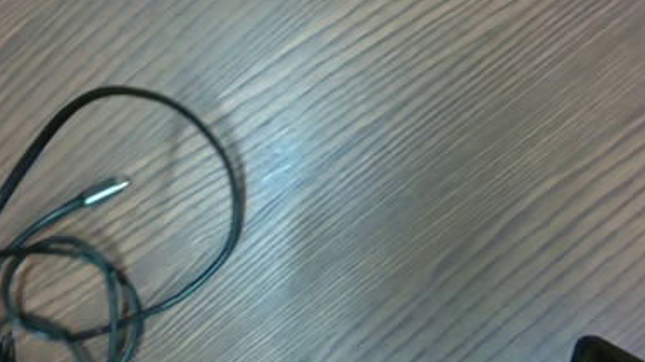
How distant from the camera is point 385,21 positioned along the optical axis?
1.152 feet

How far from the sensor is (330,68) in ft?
1.156

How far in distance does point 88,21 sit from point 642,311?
393 mm

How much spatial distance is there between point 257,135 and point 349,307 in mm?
122

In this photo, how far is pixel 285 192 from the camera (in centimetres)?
35.4

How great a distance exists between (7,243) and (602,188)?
1.250 feet

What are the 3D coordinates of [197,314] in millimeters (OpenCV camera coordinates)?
(-80, 85, 357)

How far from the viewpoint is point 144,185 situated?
1.173 feet

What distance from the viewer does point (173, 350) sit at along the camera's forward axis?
35.8 centimetres

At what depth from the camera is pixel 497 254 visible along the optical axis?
35.1 cm

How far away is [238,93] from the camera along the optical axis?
355 mm

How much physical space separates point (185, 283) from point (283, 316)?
0.066 m

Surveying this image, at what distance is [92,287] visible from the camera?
0.360 m

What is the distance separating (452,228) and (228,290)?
0.146 meters

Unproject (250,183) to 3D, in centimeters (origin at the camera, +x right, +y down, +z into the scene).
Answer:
(-4.6, 0.1, 35.5)

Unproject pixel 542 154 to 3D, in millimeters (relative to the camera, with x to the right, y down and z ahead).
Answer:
(135, -17, 349)

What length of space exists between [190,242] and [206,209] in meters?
0.023

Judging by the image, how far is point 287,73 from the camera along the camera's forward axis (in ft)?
1.159
